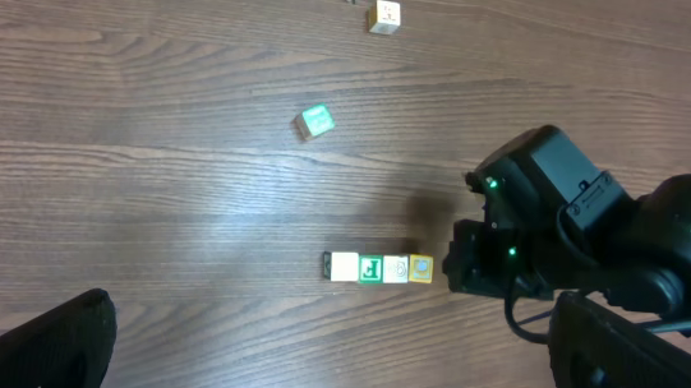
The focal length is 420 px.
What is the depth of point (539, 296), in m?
0.367
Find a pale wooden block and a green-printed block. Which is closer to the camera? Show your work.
Pale wooden block: pixel (385, 12), depth ≈ 50.4 cm
Green-printed block: pixel (371, 262), depth ≈ 45.7 cm
Compare the depths: 45.7 < 50.4
Closer: green-printed block
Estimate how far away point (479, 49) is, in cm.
57.9
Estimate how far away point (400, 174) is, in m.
0.515
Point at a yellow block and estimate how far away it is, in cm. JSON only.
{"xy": [422, 263], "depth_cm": 47.4}
